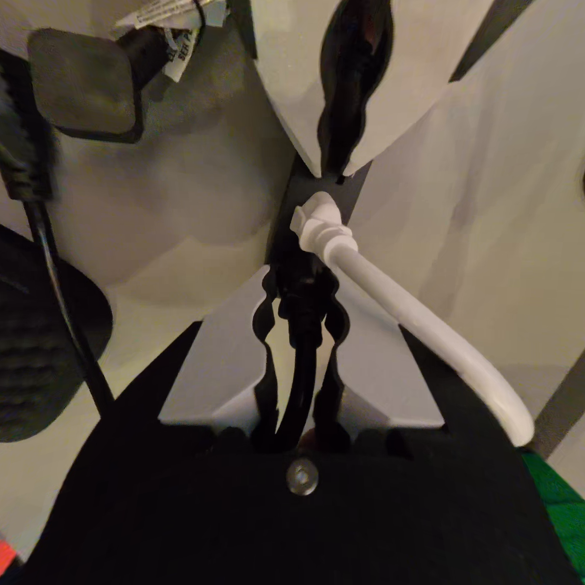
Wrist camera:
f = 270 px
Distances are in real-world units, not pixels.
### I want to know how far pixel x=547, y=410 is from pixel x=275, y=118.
35.5 centimetres

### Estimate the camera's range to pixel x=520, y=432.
6.9 centimetres

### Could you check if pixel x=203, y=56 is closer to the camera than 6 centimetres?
no

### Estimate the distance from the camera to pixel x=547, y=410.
25.6 centimetres

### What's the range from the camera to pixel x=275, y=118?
14.8 centimetres

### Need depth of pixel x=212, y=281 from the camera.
18.9 centimetres

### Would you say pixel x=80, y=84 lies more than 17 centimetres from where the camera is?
no

